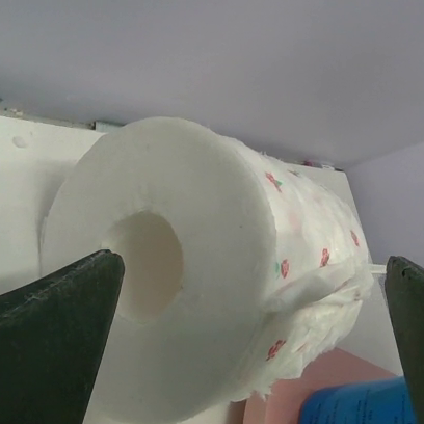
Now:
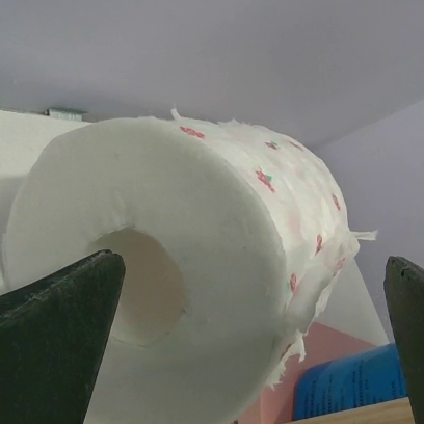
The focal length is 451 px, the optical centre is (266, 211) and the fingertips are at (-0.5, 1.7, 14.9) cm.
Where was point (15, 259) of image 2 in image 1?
[50, 238]
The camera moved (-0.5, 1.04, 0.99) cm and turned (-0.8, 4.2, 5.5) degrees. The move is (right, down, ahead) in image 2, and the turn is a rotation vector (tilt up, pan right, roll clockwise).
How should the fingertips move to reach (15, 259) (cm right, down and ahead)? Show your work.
Same point in image 1: (50, 238)
Lens distortion: small
With the camera's turn undone = (50, 238) rotated by (0.8, -4.2, -5.5) degrees = (12, 256)
Parallax in x = 12 − 15 = -3 px, too small to triangulate
Estimated depth ≈ 16.2 cm
Right of the camera = (x − centre x) × depth / focal length = (15 − 266) × 16.2 / 451 = -9.0 cm
Down from the camera = (y − centre y) × depth / focal length = (259 − 211) × 16.2 / 451 = 1.7 cm
Offset = (right, down, depth) − fingertips = (-9.0, 1.7, 16.2) − (-0.5, 1.7, 14.9) = (-8.5, 0.0, 1.3) cm
Would closing now pinch that exact spot? no
